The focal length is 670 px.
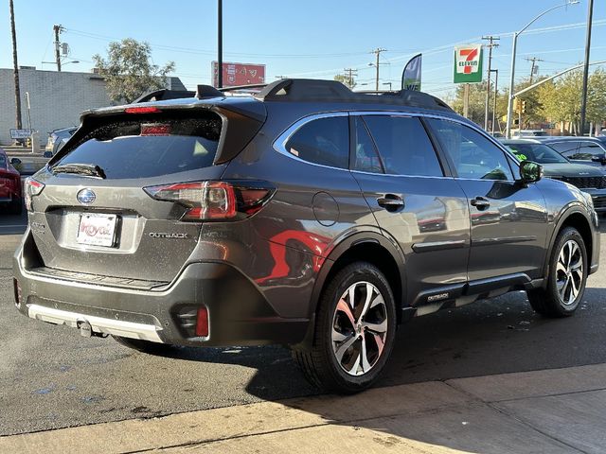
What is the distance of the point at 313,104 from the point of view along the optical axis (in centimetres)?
417

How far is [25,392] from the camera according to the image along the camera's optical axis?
4.17 metres

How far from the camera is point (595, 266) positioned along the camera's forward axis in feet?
21.3

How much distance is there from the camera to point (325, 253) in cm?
380

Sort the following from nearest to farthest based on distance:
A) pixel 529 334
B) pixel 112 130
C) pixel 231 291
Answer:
pixel 231 291 → pixel 112 130 → pixel 529 334

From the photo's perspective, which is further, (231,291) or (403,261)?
(403,261)

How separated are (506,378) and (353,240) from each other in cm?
155

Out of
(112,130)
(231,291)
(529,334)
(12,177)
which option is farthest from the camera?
(12,177)

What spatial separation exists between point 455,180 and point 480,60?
126 feet

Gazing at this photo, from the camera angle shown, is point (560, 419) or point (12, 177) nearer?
point (560, 419)

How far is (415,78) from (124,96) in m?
33.9

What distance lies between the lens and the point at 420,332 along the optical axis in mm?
5734

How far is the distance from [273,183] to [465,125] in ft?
7.53

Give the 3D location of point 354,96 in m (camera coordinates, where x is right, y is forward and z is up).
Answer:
(0.35, 4.50, 0.88)

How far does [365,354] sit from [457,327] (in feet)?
6.32

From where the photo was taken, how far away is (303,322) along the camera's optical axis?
3.74 m

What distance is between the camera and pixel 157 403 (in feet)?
13.2

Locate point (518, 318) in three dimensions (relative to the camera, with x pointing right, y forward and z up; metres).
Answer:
(2.02, 6.23, -0.86)

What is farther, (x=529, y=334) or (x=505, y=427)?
(x=529, y=334)

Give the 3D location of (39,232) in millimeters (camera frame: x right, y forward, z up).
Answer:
(-1633, 4121, -32)

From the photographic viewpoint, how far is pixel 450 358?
16.4 feet

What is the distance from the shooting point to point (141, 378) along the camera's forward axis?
4.46 meters

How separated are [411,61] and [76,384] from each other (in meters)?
18.0
